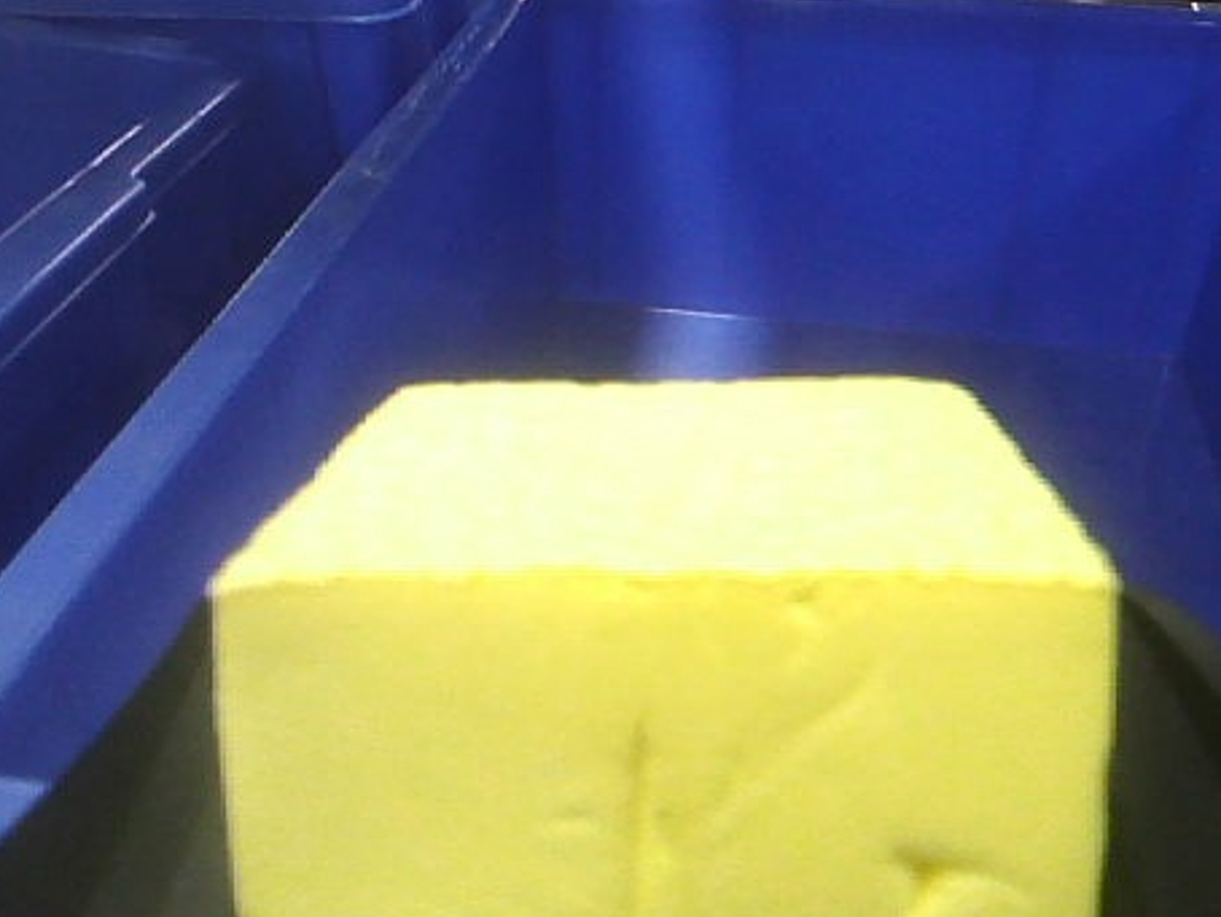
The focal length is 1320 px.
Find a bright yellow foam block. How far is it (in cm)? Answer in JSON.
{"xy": [638, 695], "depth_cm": 7.7}
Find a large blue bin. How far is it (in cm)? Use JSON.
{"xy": [1206, 283], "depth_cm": 61.3}
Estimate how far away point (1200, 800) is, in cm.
8.4
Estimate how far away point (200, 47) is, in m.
0.517
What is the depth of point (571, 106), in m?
0.618
